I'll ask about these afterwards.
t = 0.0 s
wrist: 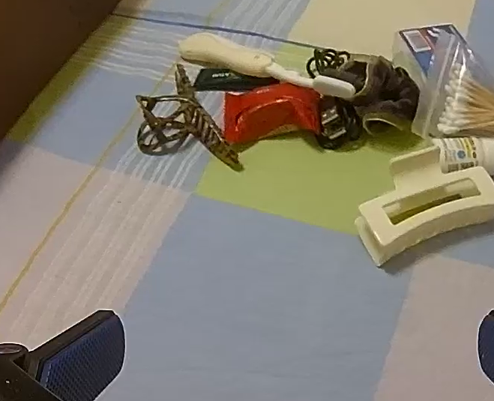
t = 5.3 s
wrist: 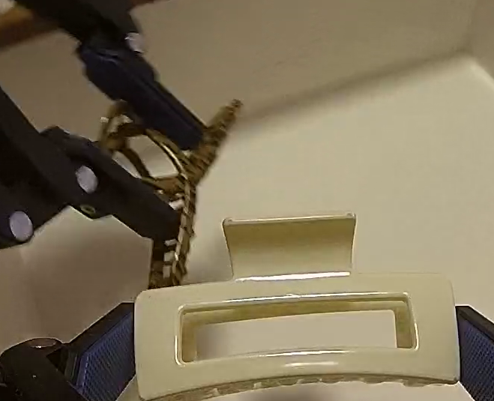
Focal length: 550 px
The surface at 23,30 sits 219 mm from the camera.
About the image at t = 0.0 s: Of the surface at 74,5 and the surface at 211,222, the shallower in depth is the surface at 211,222.
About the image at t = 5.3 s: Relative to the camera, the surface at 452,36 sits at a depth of 305 mm.
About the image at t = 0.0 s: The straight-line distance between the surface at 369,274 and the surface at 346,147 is 98 mm.
